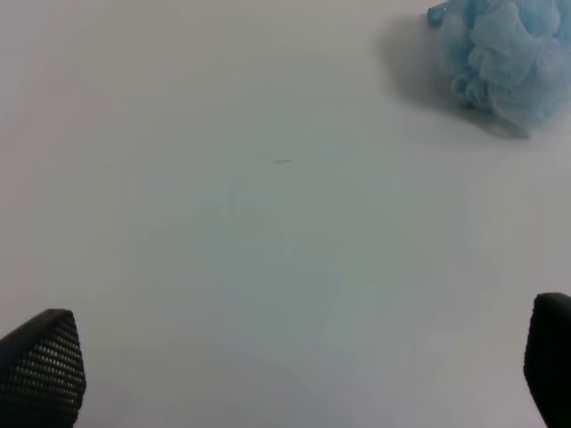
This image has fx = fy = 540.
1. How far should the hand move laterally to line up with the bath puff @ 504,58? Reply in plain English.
The arm's lateral step to align the jaws with the bath puff @ 504,58 is 0.166 metres to the right.
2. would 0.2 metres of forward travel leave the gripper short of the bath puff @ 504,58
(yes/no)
Yes.
